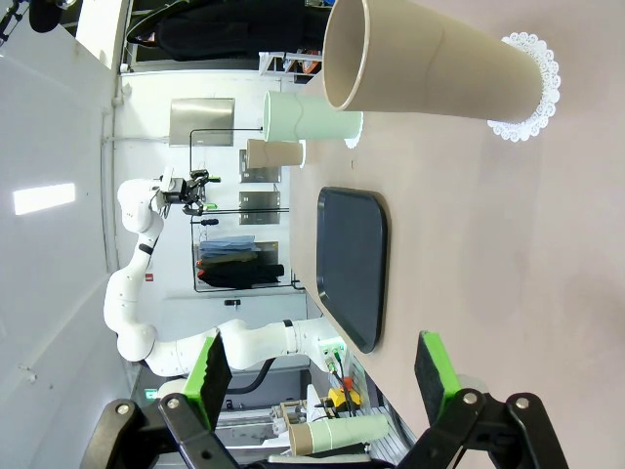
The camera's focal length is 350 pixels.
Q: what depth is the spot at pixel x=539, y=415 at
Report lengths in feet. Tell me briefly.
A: That's 0.3 feet.
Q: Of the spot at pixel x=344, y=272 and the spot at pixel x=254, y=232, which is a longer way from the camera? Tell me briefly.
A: The spot at pixel x=254, y=232, by depth.
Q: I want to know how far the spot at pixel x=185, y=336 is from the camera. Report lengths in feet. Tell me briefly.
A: 14.2 feet, roughly.
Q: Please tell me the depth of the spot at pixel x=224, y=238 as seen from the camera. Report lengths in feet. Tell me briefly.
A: Somewhere near 14.0 feet.
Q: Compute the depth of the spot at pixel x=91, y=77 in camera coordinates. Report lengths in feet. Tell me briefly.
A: I'd estimate 9.1 feet.
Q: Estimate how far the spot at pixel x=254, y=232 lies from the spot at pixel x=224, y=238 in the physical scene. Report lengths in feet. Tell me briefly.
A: I get 1.3 feet.
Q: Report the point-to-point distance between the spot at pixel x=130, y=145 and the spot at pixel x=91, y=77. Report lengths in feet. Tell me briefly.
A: That's roughly 3.5 feet.
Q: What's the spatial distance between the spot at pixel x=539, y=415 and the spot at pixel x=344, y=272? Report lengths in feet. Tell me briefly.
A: Roughly 2.0 feet in a straight line.
